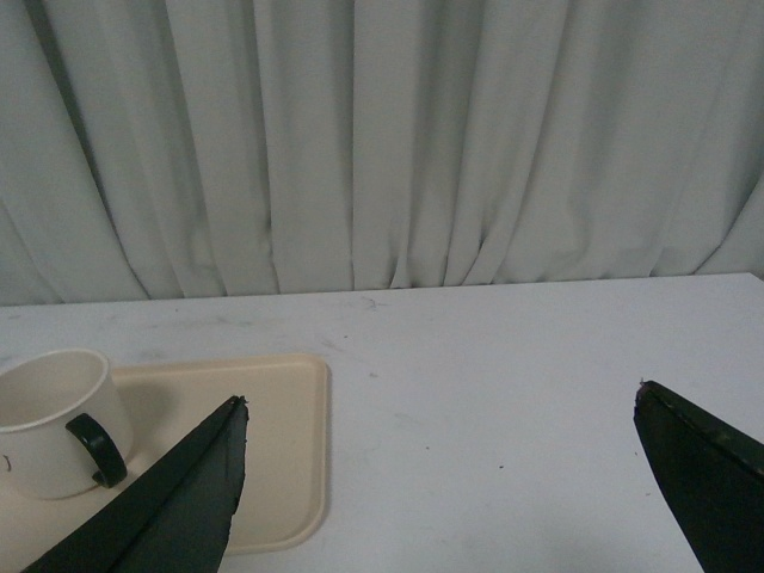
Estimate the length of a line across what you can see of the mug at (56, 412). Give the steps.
Physical span ≈ 11.9 cm
Edges: (37, 356), (83, 492)
Span in the image = √((83 - 37)² + (492 - 356)²) = 144 px
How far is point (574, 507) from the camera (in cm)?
36.7
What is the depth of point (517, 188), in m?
0.55
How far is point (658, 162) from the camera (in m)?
0.55
